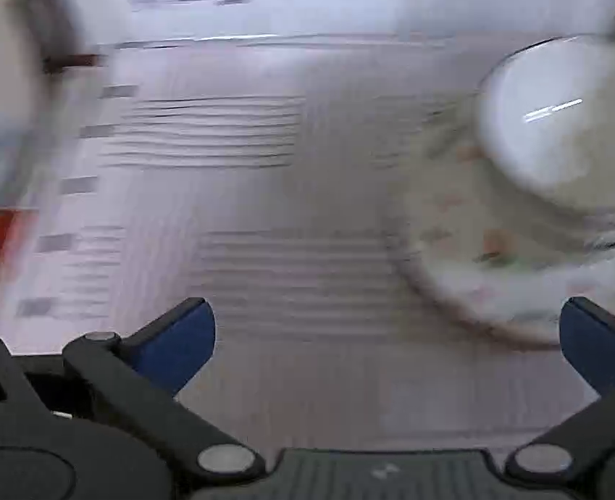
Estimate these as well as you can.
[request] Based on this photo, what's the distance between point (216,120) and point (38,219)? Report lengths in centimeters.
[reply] 17.1
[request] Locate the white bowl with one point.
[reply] (579,135)
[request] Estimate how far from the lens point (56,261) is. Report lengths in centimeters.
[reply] 38.3
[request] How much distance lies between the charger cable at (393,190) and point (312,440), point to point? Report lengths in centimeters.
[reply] can't see any charger cable
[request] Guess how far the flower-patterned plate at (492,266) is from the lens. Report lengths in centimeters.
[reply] 32.1
